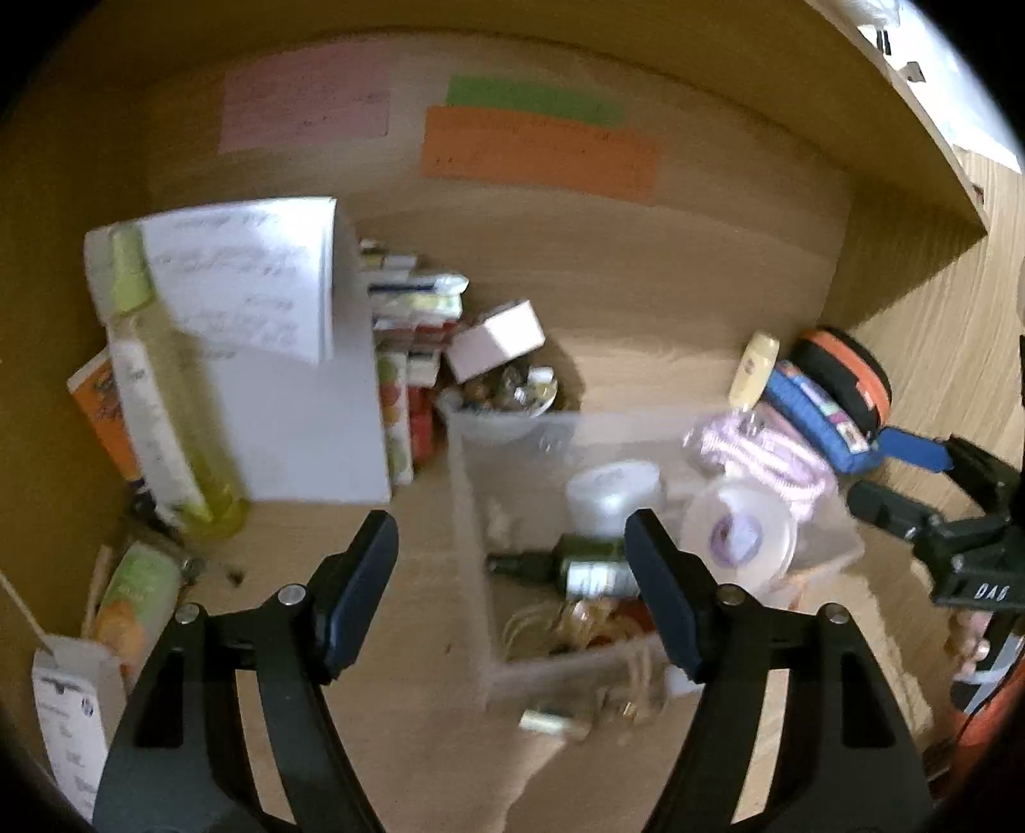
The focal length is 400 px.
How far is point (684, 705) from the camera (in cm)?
16.7
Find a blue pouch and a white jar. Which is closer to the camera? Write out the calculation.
Blue pouch: at (814, 411), depth ≈ 34.1 cm
White jar: at (612, 491), depth ≈ 23.6 cm
Depths: 23.6 < 34.1
Closer to the camera: white jar
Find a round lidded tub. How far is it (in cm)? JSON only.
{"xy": [737, 536], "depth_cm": 17.2}
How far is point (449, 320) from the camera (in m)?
0.23
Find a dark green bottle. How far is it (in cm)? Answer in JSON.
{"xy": [564, 568], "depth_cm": 20.0}
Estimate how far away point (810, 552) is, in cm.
25.9
